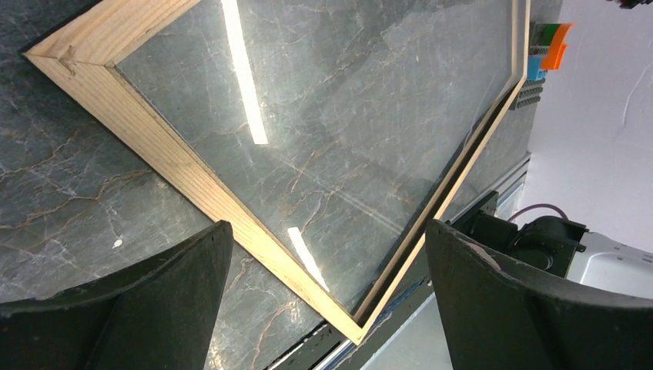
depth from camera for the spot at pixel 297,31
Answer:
20 cm.
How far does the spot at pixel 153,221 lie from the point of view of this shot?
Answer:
17 cm.
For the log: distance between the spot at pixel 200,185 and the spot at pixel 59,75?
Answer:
7 cm.
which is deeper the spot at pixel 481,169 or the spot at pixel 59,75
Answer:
The spot at pixel 481,169.
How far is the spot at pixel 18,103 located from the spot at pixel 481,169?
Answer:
52 cm.
